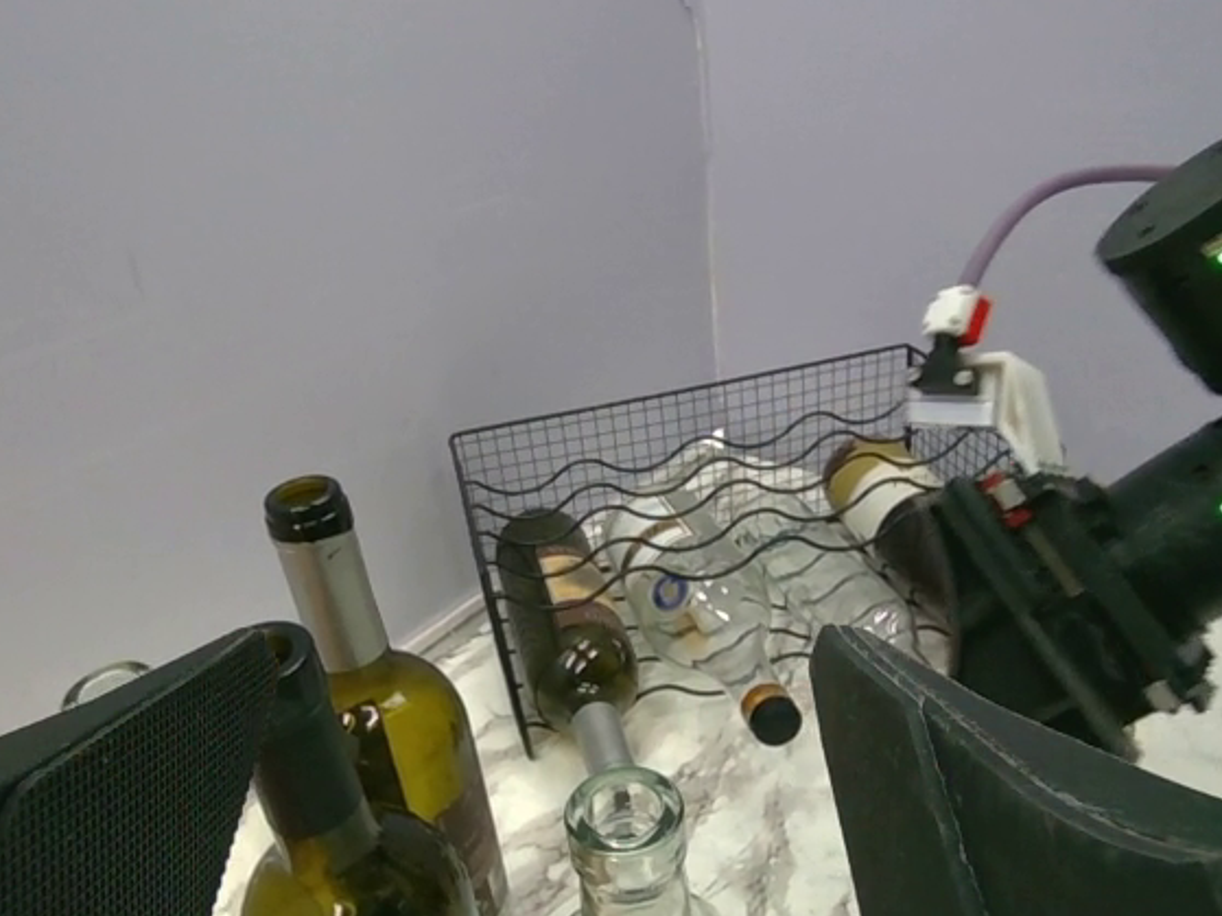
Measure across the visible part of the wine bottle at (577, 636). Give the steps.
Actual size ≈ 7.1 cm
Edges: (518, 651), (624, 626)
Apparent size = √((624 − 518)² + (651 − 626)²) = 109 px
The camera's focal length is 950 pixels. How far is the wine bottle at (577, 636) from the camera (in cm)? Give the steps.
Distance from the camera = focal length × actual size / apparent size = 950 × 7.1 / 109 = 61.9 cm
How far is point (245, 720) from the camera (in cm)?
13.8
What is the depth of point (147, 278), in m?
0.52
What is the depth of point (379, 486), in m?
0.68
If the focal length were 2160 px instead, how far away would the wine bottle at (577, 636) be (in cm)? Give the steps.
Distance from the camera = focal length × actual size / apparent size = 2160 × 7.1 / 109 = 140.7 cm
